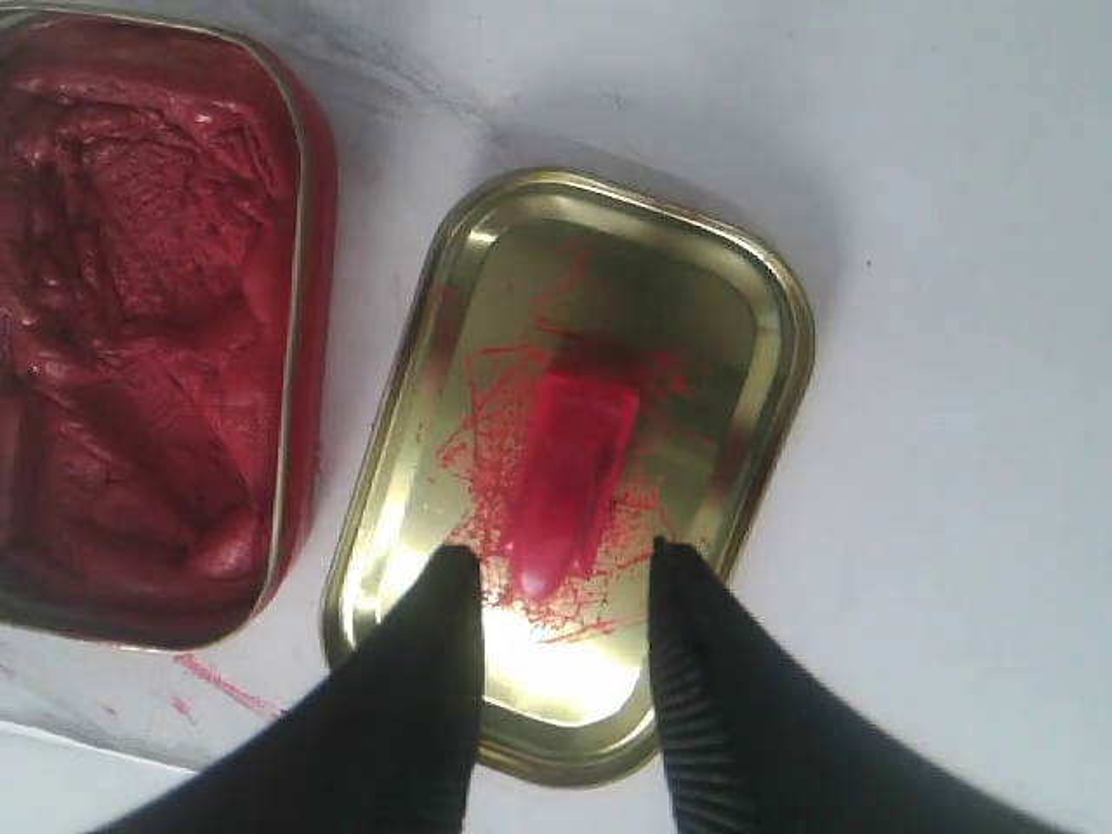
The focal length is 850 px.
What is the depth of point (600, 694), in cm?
20.4
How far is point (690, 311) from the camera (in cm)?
18.9
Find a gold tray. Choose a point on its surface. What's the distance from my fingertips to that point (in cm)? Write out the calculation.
Where the fingertips would meet: at (566, 606), depth ≈ 12.0 cm
Gold tray: at (549, 264), depth ≈ 18.9 cm
Forward = object depth - fingertip depth = 18.9 - 12.0 = 6.9 cm
Right of the fingertips ≈ -0.3 cm
Down from the fingertips ≈ -5.7 cm
Straight-line distance = √(forward² + right² + down²) = √(6.9² + (-0.3)² + (-5.7)²) = 9.0 cm
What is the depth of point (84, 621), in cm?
19.6
